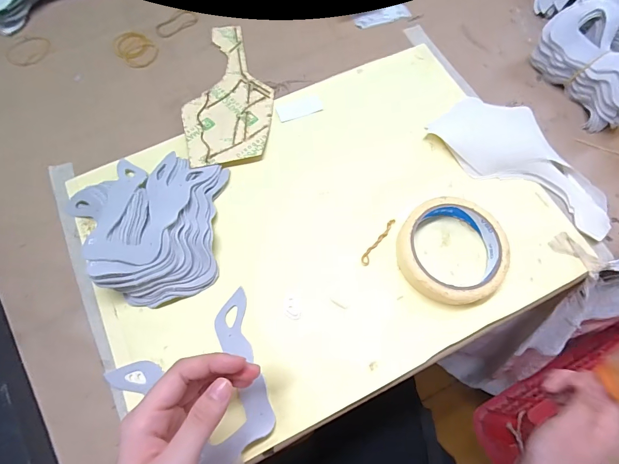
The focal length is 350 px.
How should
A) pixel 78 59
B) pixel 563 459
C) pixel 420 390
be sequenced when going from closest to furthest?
1. pixel 563 459
2. pixel 78 59
3. pixel 420 390

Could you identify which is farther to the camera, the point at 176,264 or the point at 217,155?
the point at 217,155

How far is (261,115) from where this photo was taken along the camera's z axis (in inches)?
15.38

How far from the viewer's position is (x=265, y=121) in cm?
38.8

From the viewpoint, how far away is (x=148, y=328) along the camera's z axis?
0.314m

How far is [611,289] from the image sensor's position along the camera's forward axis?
1.623 ft

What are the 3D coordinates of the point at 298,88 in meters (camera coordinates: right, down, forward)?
(-0.013, -0.165, 0.408)

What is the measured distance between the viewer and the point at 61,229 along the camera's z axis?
0.347 metres

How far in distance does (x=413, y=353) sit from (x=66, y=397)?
297 mm

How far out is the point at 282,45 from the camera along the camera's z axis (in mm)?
426

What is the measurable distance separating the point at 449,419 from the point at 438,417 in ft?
0.095

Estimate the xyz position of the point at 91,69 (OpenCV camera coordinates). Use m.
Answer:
(-0.254, -0.190, 0.412)

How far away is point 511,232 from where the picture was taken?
34.5 centimetres

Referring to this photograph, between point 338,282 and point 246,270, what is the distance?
87mm

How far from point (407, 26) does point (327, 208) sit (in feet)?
0.871

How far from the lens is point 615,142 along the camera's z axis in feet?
1.254

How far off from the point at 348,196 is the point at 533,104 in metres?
0.243

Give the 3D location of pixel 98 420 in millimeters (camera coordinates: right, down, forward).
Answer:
(-174, 156, 291)

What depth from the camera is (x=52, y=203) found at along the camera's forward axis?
358mm

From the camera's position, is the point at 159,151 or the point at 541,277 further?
the point at 159,151

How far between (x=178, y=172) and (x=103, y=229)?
0.283ft

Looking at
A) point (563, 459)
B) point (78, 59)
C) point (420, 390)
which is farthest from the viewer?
point (420, 390)
